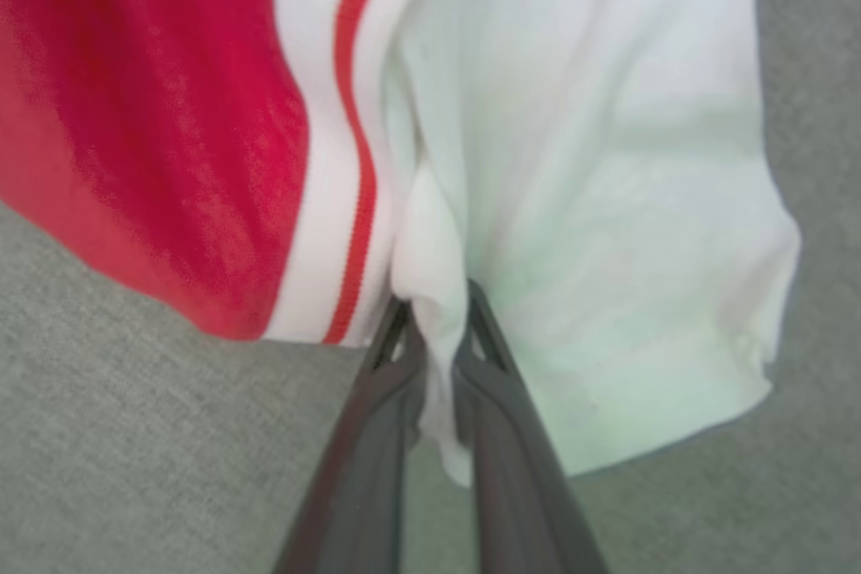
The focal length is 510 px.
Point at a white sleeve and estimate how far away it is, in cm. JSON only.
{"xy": [599, 165], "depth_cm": 9.4}
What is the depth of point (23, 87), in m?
0.089
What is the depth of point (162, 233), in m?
0.094
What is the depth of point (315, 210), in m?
0.094
